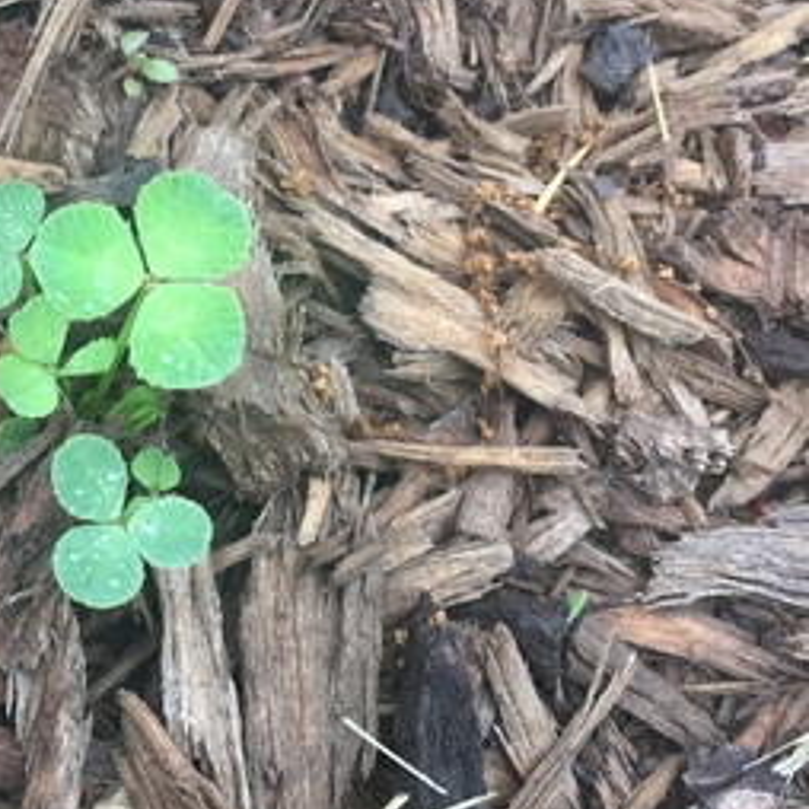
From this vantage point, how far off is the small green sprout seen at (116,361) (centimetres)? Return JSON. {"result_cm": 25}
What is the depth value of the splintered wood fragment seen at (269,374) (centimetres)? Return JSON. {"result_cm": 26}
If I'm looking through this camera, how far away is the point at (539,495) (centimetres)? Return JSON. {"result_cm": 27}
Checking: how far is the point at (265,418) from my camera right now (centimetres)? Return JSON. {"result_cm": 25}
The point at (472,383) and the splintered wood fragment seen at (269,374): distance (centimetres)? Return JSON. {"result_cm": 3}
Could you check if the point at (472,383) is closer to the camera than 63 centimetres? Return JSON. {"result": true}
